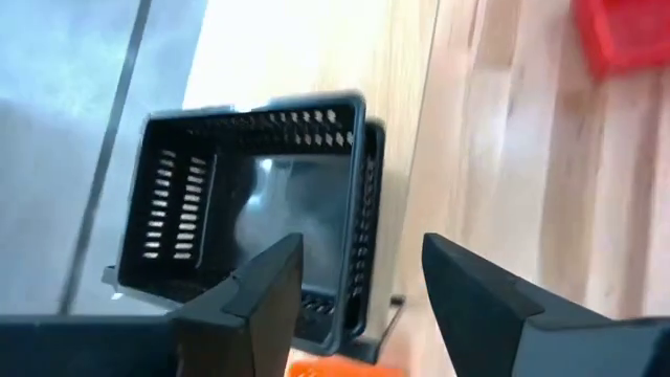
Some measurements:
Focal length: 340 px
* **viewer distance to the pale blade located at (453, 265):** not found
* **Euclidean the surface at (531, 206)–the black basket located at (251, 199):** 27 cm
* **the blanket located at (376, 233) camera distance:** not in view
